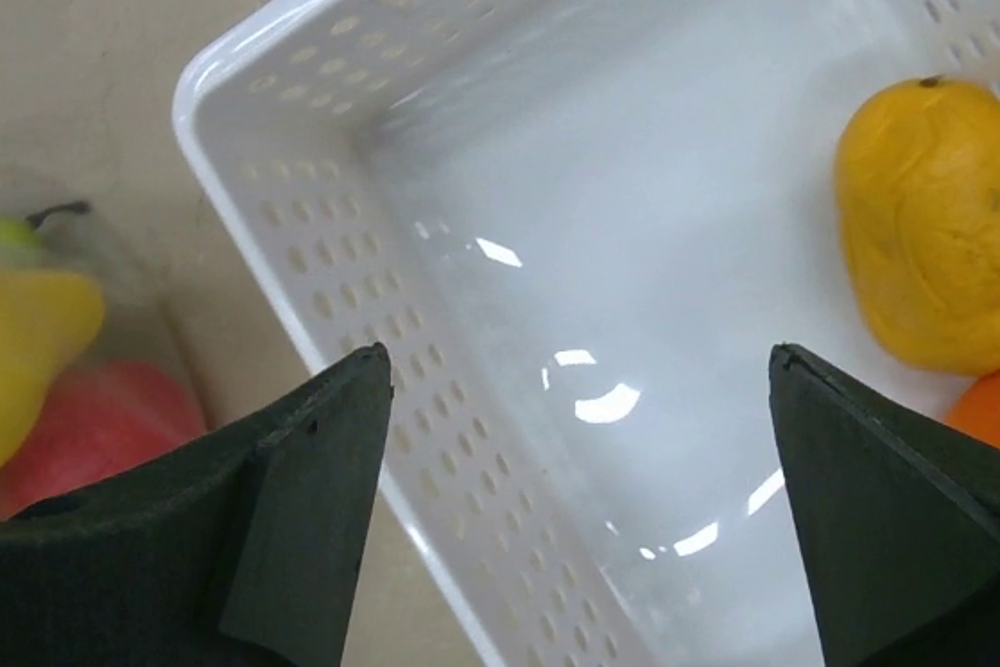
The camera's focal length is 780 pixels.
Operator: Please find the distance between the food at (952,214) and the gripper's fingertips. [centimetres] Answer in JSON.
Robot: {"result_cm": 11.5}
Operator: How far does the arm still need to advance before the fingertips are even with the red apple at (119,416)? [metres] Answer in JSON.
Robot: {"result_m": 0.050}
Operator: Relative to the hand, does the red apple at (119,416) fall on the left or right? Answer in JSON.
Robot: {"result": "left"}
